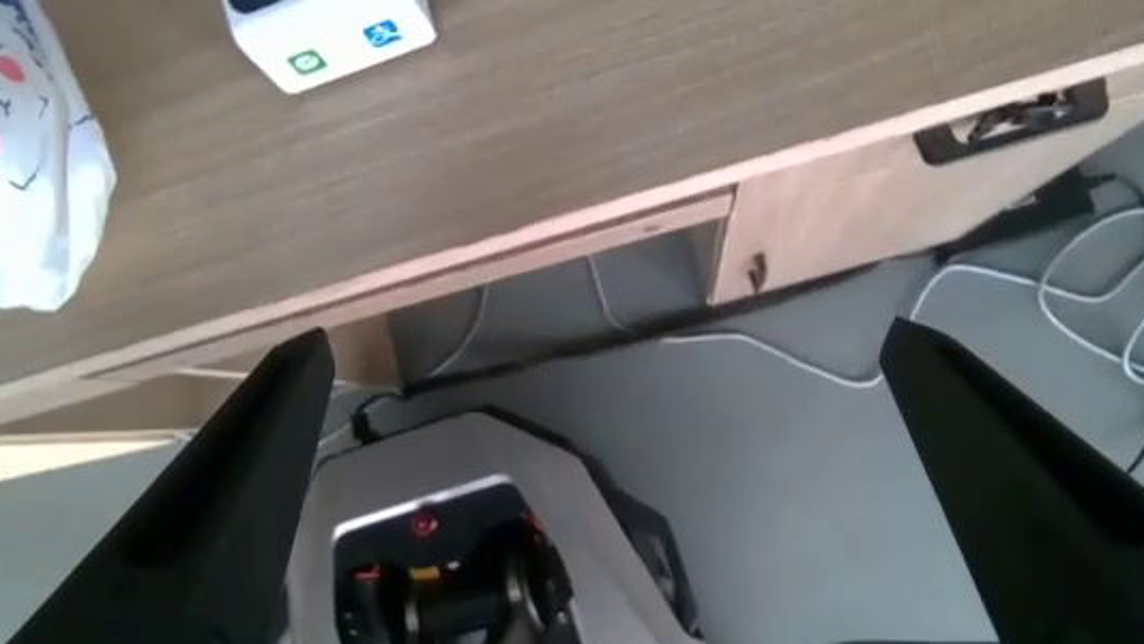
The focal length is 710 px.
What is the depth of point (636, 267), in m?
1.043
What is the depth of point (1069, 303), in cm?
95.4
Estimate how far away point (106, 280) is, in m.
0.416
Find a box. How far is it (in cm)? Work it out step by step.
Location: (310, 41)
Opposite edges: (243, 47), (417, 47)
Span in pixels = 417 - 243 = 174 px
True span ≈ 8.8 cm
Depth = focal length · true span / span in pixels = 710 · 8.8 / 174 = 35.9 cm
